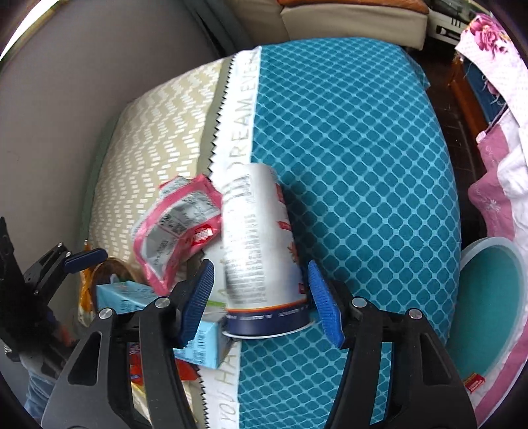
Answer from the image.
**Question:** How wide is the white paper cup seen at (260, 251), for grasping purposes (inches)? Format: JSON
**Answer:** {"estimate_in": 1.7}

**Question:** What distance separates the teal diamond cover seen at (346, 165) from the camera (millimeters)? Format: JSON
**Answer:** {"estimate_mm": 147}

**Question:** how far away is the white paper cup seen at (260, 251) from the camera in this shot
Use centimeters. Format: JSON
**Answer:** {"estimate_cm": 11.1}

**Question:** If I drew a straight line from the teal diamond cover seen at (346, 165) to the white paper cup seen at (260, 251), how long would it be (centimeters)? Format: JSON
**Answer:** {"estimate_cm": 9.6}

